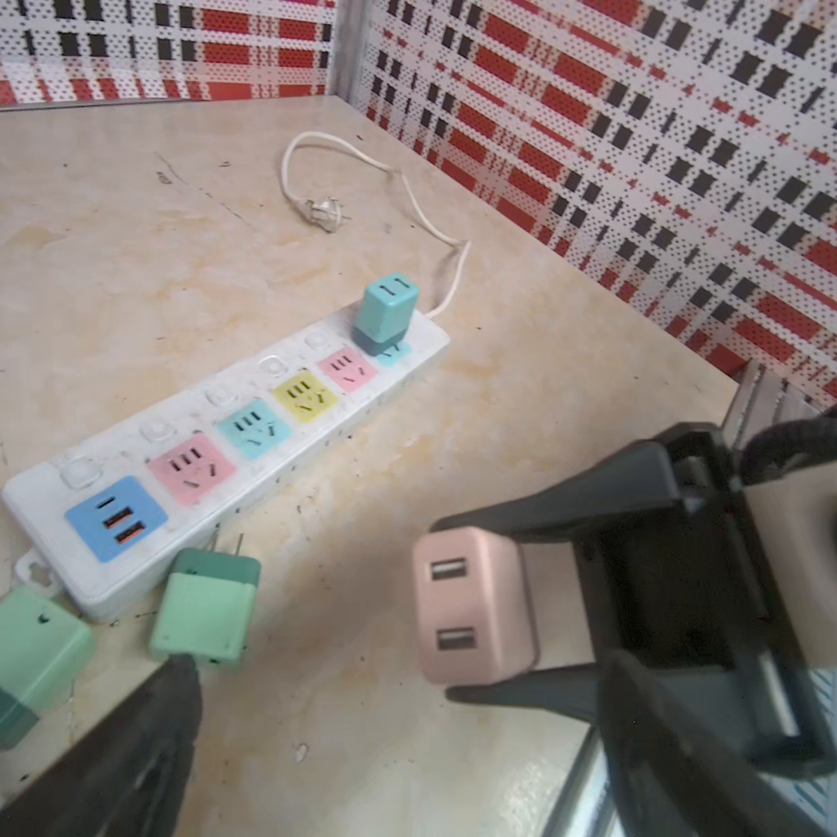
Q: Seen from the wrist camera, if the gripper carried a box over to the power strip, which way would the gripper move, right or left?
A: left
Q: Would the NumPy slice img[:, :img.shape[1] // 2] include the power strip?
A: yes
